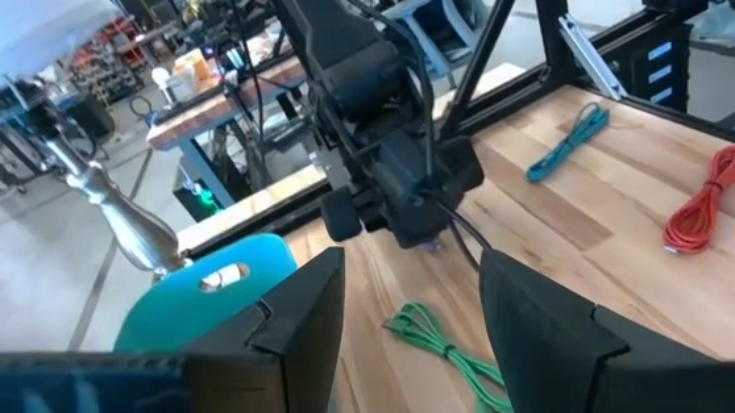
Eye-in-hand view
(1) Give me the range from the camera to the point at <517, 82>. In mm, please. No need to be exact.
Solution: Estimated at 737 mm.
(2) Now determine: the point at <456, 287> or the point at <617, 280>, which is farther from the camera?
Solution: The point at <456, 287>, it's more distant.
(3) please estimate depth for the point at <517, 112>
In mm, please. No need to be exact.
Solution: Looks like 702 mm.
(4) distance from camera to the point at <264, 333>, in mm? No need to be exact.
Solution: Maybe 64 mm.
